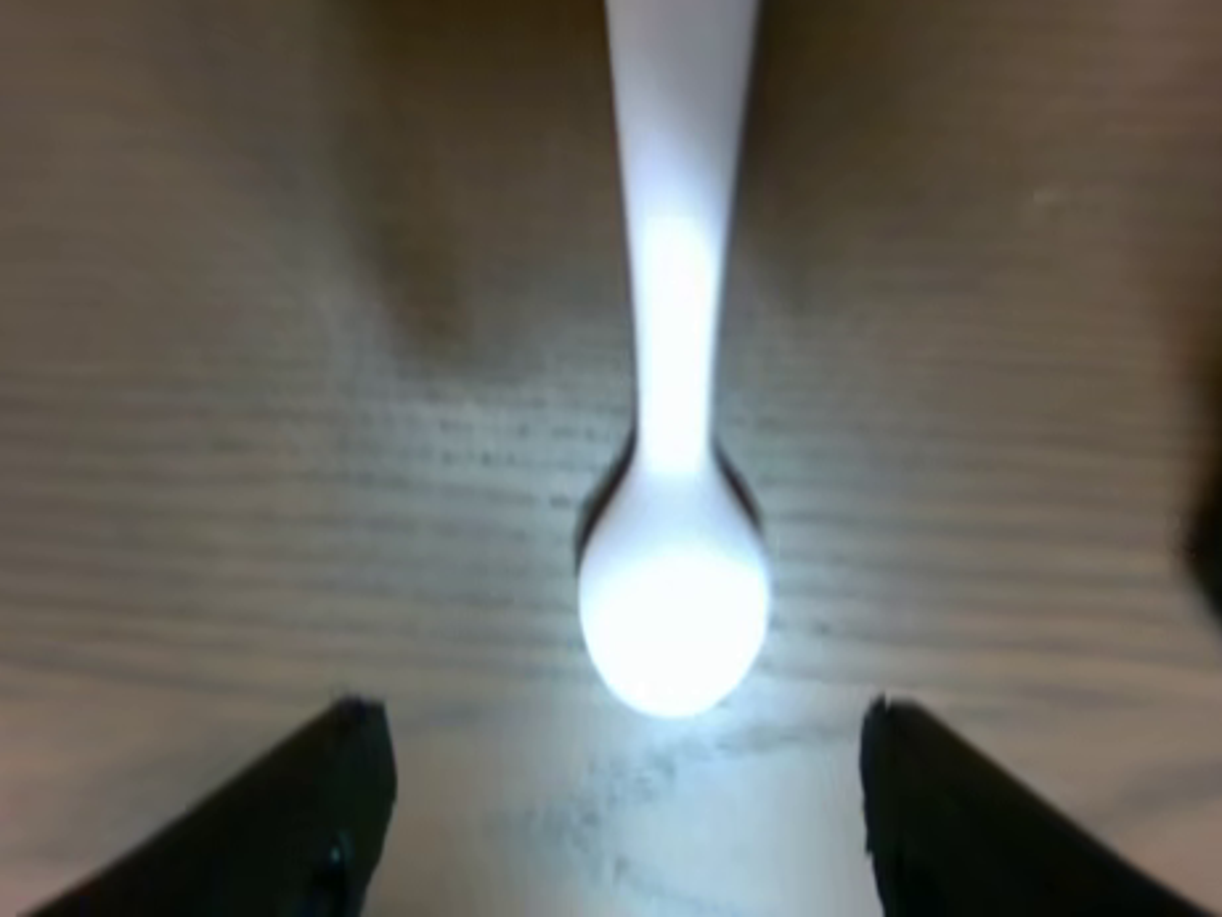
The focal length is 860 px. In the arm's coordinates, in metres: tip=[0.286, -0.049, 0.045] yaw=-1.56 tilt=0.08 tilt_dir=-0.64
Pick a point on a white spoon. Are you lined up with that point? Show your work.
White spoon: pixel (671, 557)
Spot straight below the gripper: (595, 521)
Gap right in the image: about 0.012 m
Gap up in the image: about -0.005 m
Image right, in the arm's axes = (cos(yaw), sin(yaw)) = (cos(-1.56), sin(-1.56)) = (0.011, -1.000)
Image up, in the arm's axes = (-sin(yaw), cos(yaw)) = (1.000, 0.011)
Move = gap right * image right + gap up * image up = 0.012 * (0.011, -1.000) + (-0.005) * (1.000, 0.011) = (-0.005, -0.012) m
Target = tip + move = (0.286, -0.049) + (-0.005, -0.012) = (0.281, -0.061) m
Distance to move = sqrt((-0.005)^2 + (-0.012)^2) = 0.013 m
Lined up (within 0.02 m)? 0.013 < 0.02, so yes
